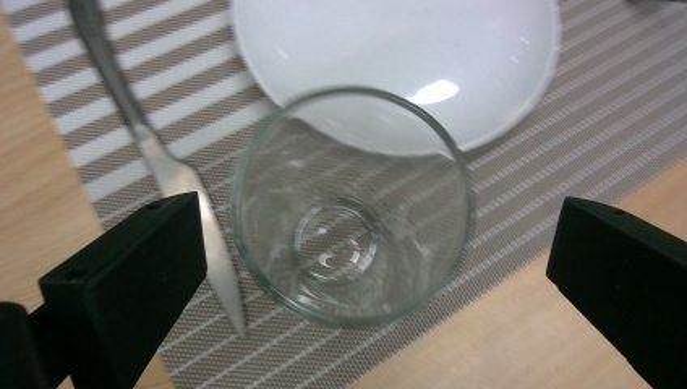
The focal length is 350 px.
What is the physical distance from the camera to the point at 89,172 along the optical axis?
0.194 metres

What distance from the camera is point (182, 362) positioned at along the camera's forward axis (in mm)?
175

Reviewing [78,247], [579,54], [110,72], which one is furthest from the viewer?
[579,54]

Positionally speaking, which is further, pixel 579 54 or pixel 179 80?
pixel 579 54

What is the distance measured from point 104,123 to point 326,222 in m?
0.140

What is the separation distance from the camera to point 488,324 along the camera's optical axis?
18.9 cm

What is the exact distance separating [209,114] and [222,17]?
0.221 ft

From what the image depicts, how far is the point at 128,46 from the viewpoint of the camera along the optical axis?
213 millimetres

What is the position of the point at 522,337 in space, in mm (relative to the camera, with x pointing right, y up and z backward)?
(97, -77, -189)

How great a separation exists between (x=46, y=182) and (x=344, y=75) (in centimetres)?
17.8

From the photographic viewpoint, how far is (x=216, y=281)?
18.4 cm

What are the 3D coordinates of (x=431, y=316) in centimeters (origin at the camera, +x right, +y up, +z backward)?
(4.7, -6.5, -18.8)

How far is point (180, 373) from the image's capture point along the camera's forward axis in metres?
0.174

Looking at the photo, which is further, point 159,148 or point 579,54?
point 579,54

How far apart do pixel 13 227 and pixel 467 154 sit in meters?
0.255

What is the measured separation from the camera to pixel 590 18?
24.1 cm

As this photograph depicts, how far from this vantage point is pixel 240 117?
0.207 m

